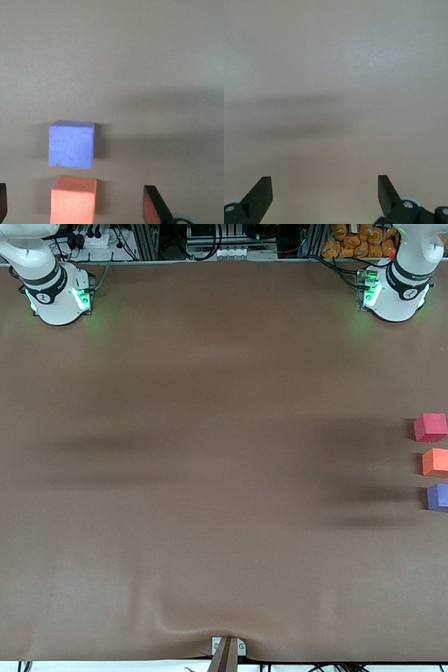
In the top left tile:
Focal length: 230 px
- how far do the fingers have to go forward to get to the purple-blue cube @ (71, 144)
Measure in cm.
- ~16.4 cm.
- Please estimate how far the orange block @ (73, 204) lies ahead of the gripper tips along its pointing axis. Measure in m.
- ~0.164 m.
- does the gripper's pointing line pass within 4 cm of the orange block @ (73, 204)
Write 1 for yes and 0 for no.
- 0
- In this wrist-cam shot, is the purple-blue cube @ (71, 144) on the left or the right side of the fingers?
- Left.
